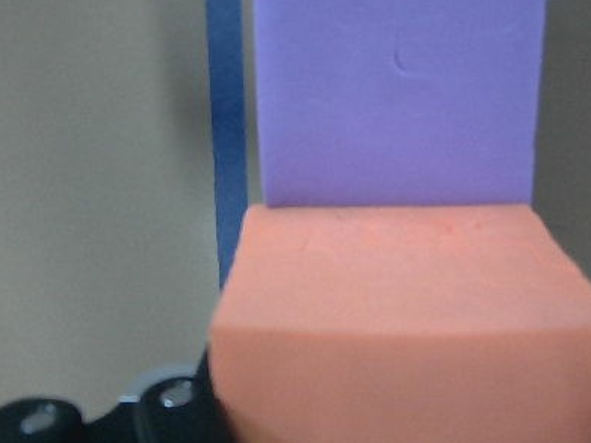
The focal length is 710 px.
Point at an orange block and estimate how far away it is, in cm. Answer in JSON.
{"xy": [416, 360], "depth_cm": 10.4}
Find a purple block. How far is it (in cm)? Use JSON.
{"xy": [399, 40], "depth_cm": 14.9}
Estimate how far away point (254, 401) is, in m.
0.107
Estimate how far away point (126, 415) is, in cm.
10.4
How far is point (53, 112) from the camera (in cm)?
21.1
